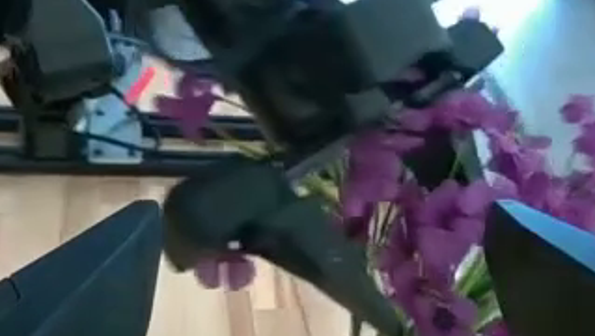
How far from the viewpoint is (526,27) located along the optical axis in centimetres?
282.0

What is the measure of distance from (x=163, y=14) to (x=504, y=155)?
0.177 metres

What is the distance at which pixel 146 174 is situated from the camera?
60.8cm

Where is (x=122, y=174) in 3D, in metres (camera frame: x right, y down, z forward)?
(-0.175, 0.006, 0.602)

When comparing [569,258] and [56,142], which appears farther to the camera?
[56,142]

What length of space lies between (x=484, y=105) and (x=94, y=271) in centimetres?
23.8

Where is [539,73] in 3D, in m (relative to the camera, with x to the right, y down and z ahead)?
(1.031, -0.404, 2.593)

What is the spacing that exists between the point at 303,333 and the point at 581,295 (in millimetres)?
488

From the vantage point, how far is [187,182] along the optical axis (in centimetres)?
24.0

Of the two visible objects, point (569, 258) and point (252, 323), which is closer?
point (569, 258)

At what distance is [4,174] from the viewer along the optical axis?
1.858ft

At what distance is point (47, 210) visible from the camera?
0.557 metres

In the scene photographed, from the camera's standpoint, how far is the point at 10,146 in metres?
0.572

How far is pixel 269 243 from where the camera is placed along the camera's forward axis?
243mm

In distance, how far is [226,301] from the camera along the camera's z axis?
1.802ft

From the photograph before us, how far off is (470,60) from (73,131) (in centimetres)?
40.1

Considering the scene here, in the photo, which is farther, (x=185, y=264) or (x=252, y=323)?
(x=252, y=323)

